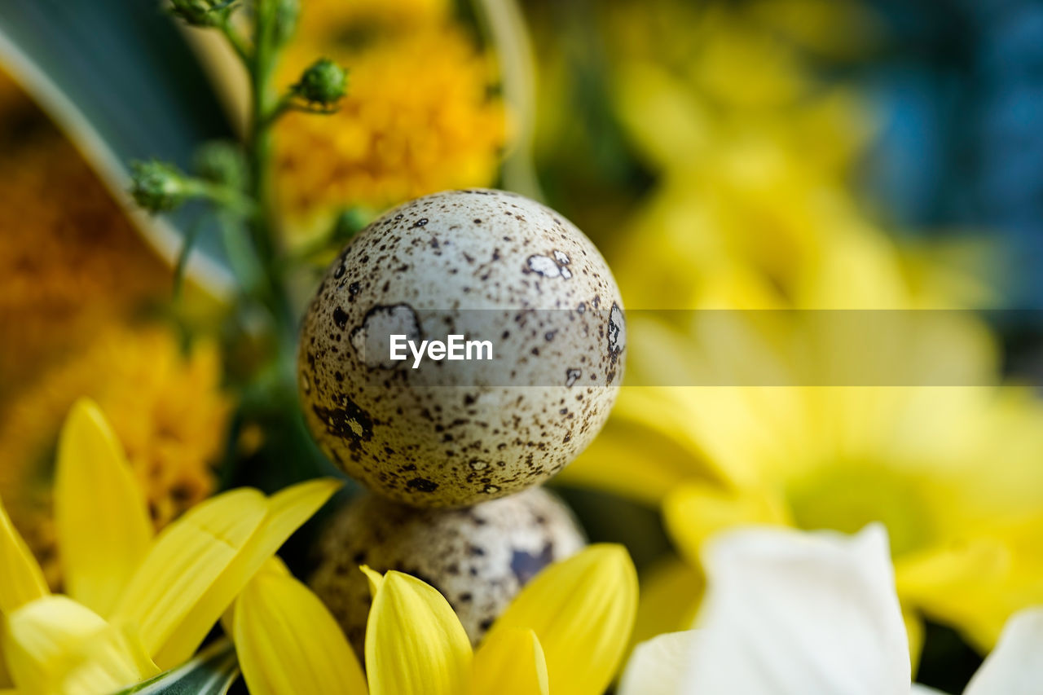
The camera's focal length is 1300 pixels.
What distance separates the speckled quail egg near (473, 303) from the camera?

It's 9.4 cm away.

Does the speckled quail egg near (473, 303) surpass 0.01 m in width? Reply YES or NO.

YES.

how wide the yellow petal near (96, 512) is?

About 0.8 cm, judging by the image.

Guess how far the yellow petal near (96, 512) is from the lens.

Roughly 11.4 cm.

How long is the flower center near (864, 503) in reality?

Looks like 1.8 cm.

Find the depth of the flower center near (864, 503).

Its depth is about 15.6 cm.

